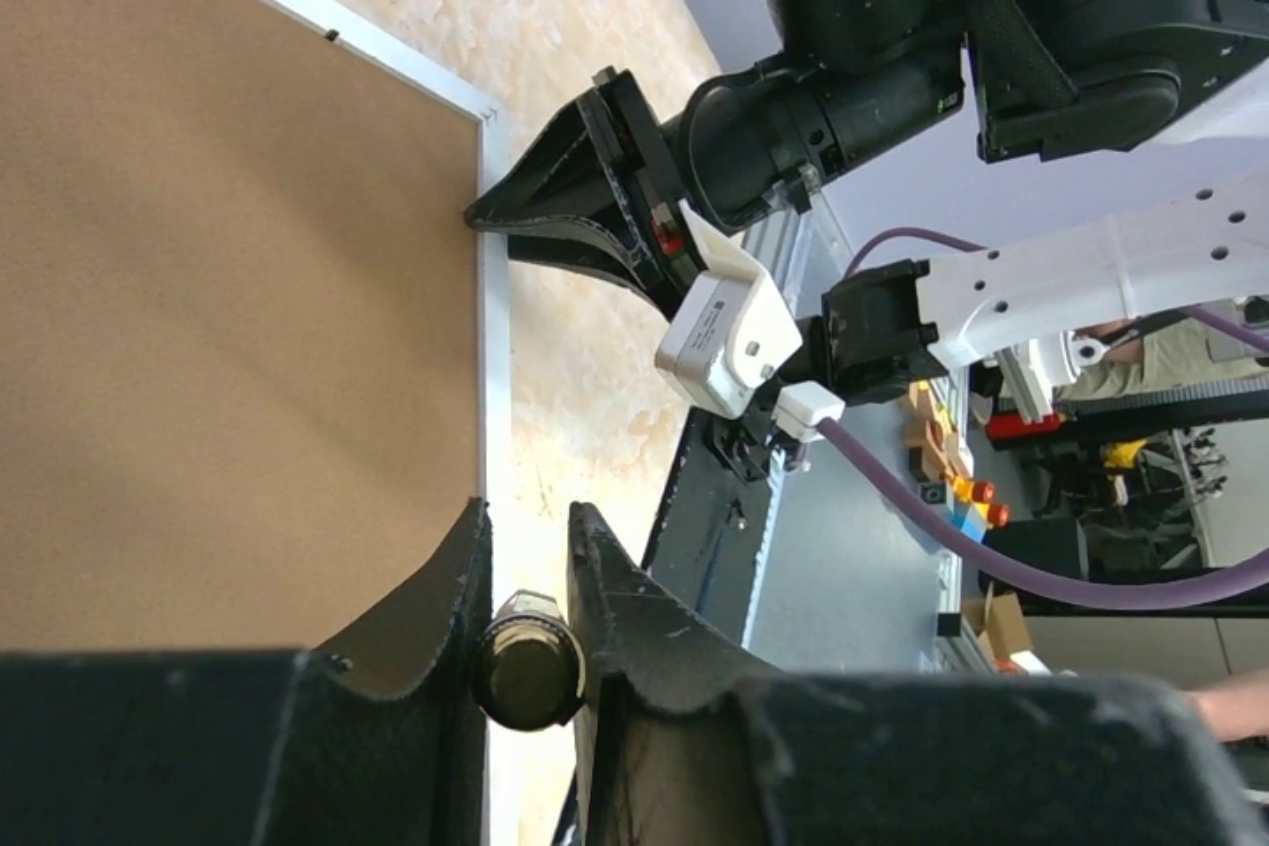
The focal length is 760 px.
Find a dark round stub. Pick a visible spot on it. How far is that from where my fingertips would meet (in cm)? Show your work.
Where the fingertips would meet: at (534, 522), depth ≈ 14.9 cm
Dark round stub: at (529, 660), depth ≈ 9.8 cm
Ahead = object depth − fingertip depth = 9.8 − 14.9 = -5.1 cm
Right of the fingertips ≈ -0.1 cm
Down from the fingertips ≈ 1.1 cm
Straight-line distance = √(ahead² + right² + down²) = √((-5.1)² + (-0.1)² + 1.1²) = 5.2 cm
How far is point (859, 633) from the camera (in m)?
0.704
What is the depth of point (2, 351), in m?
0.229
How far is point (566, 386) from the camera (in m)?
0.453
